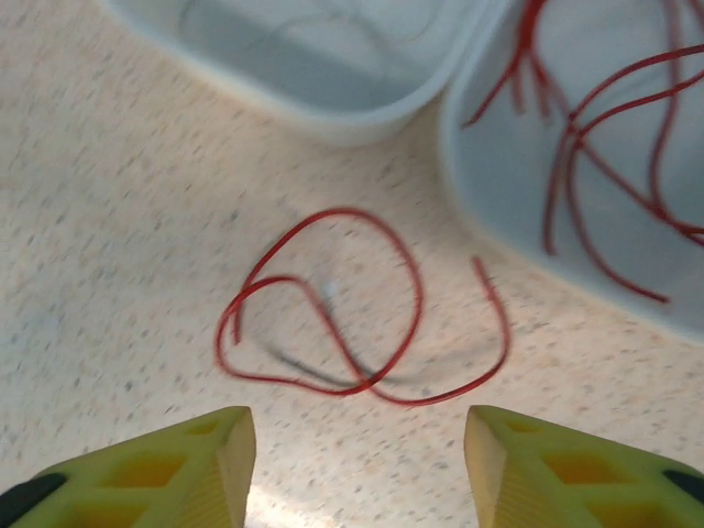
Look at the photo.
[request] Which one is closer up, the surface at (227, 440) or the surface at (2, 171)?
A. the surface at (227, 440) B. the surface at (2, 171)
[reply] A
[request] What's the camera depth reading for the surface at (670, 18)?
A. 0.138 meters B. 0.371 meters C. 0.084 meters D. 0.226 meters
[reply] D
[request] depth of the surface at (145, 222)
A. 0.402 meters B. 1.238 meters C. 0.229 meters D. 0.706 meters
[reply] C
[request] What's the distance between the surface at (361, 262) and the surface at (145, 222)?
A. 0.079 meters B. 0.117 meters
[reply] B
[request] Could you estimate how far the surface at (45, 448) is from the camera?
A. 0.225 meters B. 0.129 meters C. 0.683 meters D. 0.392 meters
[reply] A
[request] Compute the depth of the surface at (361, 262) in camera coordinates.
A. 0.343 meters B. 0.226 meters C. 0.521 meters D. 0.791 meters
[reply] B
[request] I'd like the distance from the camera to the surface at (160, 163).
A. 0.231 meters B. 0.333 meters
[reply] A
